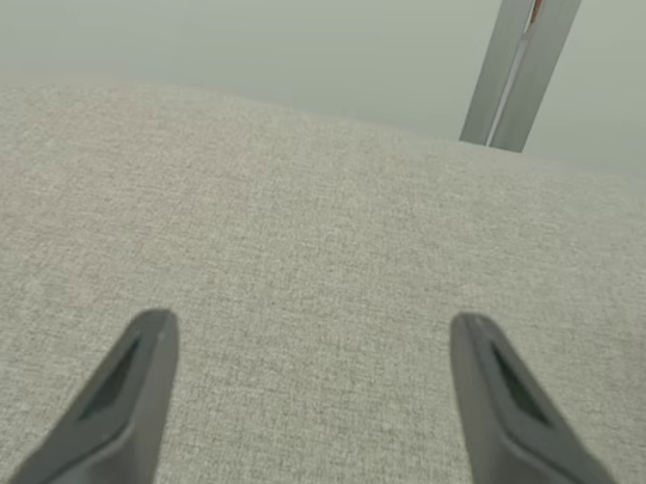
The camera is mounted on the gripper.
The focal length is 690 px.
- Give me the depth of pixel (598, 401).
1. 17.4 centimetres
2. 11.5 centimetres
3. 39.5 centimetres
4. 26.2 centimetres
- 4
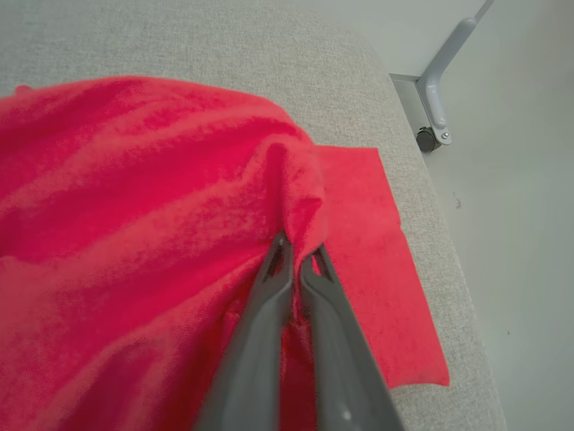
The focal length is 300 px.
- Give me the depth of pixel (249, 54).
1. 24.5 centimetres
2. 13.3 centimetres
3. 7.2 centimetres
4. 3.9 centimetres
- 1
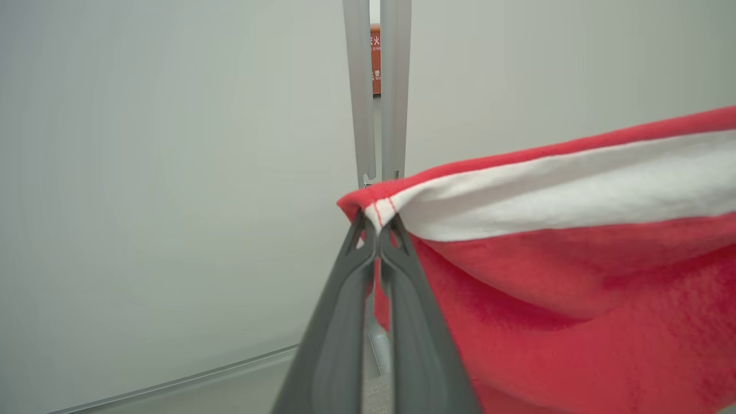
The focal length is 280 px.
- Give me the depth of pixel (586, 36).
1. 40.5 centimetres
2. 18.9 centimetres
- 1
